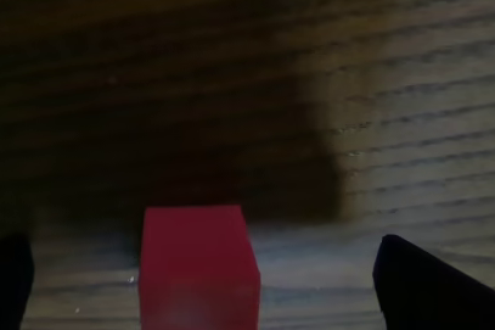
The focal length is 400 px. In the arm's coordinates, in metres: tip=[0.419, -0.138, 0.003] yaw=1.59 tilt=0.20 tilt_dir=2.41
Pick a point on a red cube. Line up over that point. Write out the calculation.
Red cube: pixel (200, 277)
Where the gripper would land: (199, 257)
Error right in the image ≈ -0.001 m
Error up in the image ≈ 0.009 m (measured parallel to the ground, though from here the point appears below the landing spot)
Image right, in the arm's axes = (cos(yaw), sin(yaw)) = (cos(1.59), sin(1.59)) = (-0.019, 1.000)
Image up, in the arm's axes = (-sin(yaw), cos(yaw)) = (-1.000, -0.019)
Move = error right * image right + error up * image up = -0.001 * (-0.019, 1.000) + 0.009 * (-1.000, -0.019) = (-0.009, -0.001) m
Goal = tip + move = (0.419, -0.138) + (-0.009, -0.001) = (0.410, -0.139) m
Distance to move = sqrt((-0.009)^2 + (-0.001)^2) = 0.009 m
Lined up before moving (within 0.02 m)? 0.009 < 0.02, so yes
